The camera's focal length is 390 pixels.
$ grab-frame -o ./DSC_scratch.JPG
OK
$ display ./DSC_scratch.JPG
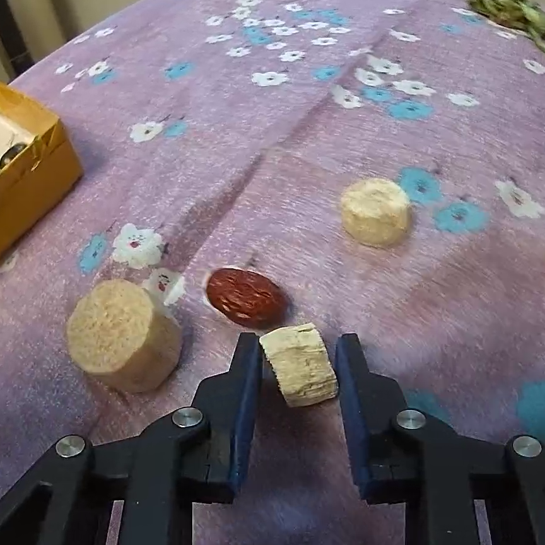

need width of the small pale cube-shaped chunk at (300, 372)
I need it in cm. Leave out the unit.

1.7

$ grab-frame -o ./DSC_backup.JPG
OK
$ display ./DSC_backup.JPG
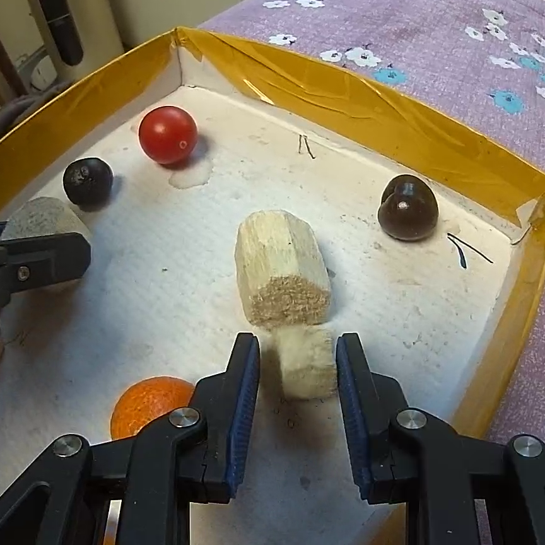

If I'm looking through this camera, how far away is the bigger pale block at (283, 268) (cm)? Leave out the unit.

12.0

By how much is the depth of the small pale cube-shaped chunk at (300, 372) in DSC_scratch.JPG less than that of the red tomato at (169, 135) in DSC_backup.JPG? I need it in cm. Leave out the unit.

6.3

